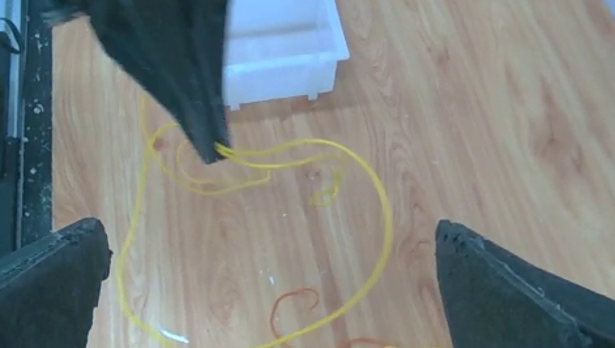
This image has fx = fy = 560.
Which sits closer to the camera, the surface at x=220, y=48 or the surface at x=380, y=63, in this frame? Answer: The surface at x=220, y=48
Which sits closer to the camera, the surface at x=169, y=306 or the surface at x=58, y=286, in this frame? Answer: The surface at x=58, y=286
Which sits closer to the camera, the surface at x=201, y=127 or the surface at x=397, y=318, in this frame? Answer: The surface at x=201, y=127
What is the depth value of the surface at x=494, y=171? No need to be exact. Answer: 24 inches
